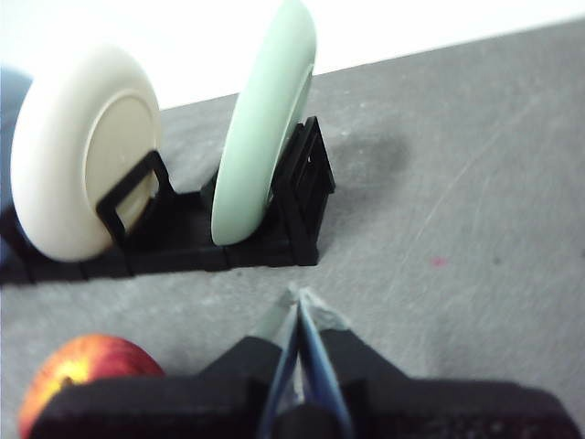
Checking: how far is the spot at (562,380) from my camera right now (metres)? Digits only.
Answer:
0.208
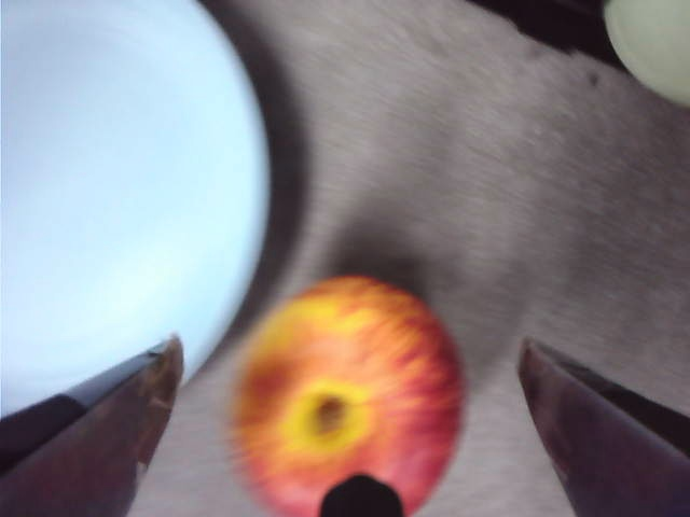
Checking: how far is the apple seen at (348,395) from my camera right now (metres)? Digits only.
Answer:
0.129
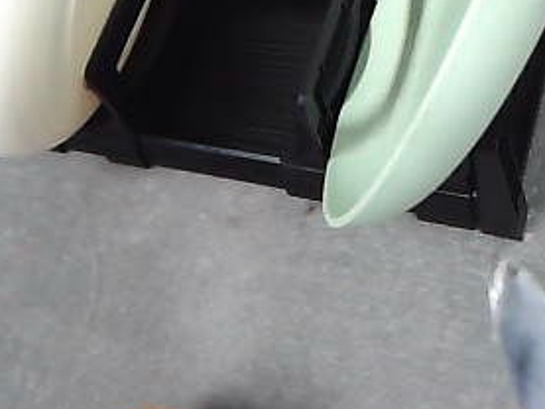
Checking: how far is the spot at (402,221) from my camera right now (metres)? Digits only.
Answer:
0.387
